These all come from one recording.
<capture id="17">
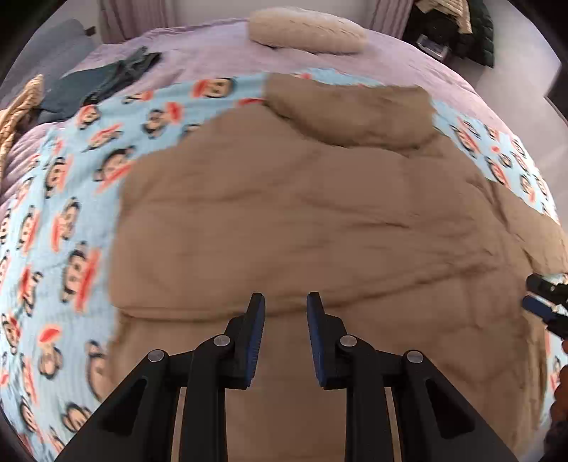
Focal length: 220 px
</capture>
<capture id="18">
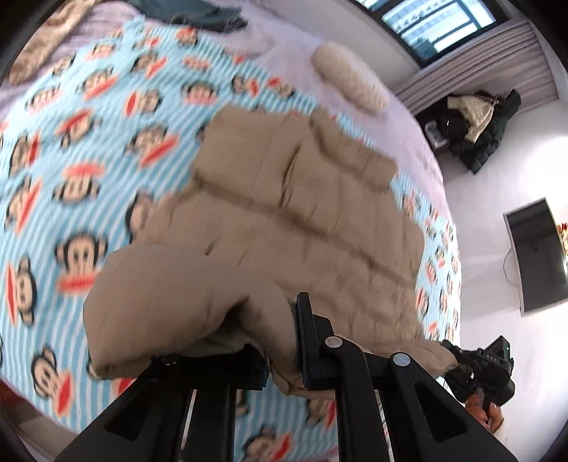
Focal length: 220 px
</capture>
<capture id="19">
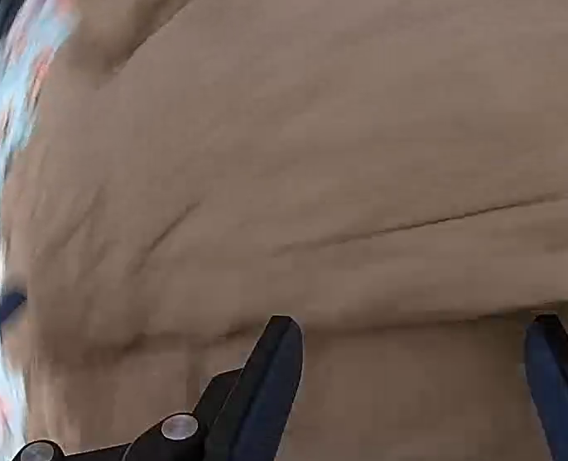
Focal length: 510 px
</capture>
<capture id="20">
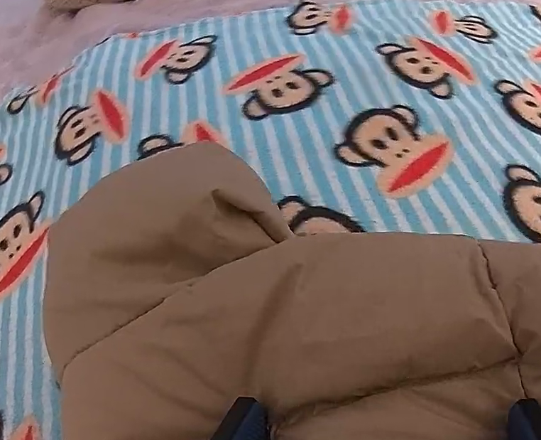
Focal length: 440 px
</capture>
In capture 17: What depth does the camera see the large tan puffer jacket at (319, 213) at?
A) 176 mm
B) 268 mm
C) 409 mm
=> A) 176 mm
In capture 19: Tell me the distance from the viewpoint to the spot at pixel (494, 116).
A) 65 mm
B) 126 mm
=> B) 126 mm
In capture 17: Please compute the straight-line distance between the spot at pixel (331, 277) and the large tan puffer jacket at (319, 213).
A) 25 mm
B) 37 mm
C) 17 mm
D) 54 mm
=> D) 54 mm
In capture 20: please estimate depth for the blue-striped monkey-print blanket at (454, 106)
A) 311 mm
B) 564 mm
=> A) 311 mm
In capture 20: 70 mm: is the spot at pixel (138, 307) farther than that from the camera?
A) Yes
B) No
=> A) Yes
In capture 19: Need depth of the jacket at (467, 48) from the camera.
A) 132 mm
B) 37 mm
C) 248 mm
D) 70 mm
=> A) 132 mm
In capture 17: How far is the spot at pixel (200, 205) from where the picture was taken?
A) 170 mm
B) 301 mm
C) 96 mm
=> A) 170 mm
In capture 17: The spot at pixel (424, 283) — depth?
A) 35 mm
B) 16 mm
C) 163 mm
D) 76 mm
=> C) 163 mm
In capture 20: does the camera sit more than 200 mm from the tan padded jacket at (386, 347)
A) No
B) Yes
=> A) No
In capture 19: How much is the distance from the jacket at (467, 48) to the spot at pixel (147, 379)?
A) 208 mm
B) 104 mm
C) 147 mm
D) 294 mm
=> A) 208 mm
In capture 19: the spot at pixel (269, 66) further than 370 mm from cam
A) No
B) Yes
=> A) No
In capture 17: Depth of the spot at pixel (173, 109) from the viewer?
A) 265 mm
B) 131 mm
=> A) 265 mm
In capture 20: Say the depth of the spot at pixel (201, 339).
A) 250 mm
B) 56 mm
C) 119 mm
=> C) 119 mm
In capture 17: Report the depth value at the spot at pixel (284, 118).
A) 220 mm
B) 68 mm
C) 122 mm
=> A) 220 mm
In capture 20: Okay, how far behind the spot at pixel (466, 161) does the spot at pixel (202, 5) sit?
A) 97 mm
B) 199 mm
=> B) 199 mm
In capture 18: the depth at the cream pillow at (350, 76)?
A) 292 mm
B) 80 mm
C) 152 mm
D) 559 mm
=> D) 559 mm
